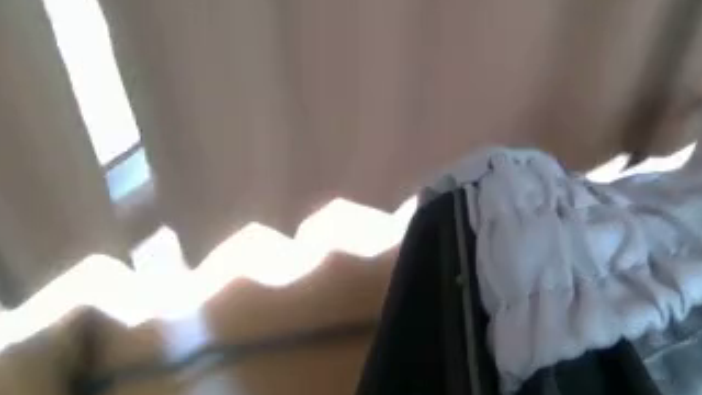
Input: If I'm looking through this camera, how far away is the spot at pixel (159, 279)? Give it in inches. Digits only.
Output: 51
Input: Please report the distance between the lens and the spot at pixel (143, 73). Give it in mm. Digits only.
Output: 1031
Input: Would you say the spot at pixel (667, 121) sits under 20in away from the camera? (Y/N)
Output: N
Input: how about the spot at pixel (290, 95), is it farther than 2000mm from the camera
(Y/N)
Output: N
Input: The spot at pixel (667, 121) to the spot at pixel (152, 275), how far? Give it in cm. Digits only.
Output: 99
